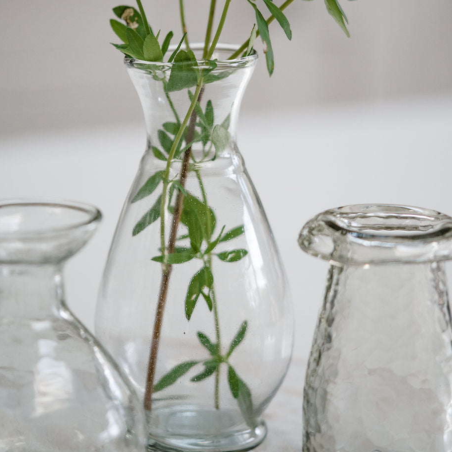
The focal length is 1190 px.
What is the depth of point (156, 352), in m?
0.379
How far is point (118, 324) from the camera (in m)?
0.383
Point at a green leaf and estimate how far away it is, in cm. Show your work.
Pixel: (242, 397)
Opposite edges: (230, 365), (254, 427)
Size in pixels = √((254 − 230)² + (427 − 365)²) = 66 px
Real size ≈ 2.1 cm
Depth = focal length × real size ÷ size in pixels = 1190 × 2.1 ÷ 66 = 37.9 cm
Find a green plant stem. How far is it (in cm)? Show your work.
Pixel: (171, 239)
Opposite edges: (146, 407), (201, 79)
Size in pixels = √((201 − 146)² + (407 − 79)²) = 333 px
Real size ≈ 10.5 cm
Depth = focal length × real size ÷ size in pixels = 1190 × 10.5 ÷ 333 = 37.5 cm
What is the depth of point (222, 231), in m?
0.376
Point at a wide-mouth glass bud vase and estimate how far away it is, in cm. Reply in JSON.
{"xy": [196, 269], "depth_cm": 37.5}
